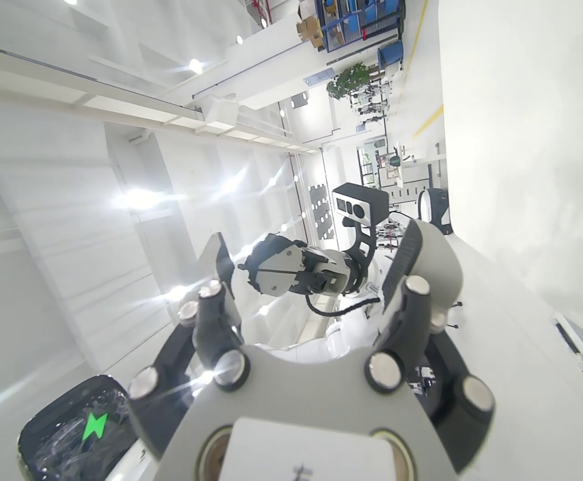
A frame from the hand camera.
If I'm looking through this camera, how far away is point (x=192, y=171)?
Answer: About 407.1cm.
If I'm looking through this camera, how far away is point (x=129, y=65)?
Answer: About 320.9cm.
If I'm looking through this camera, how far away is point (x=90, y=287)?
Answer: About 236.8cm.
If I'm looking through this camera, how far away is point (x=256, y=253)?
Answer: About 25.7cm.
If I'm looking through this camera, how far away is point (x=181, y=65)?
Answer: About 410.3cm.
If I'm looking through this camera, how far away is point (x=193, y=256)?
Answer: About 372.2cm.
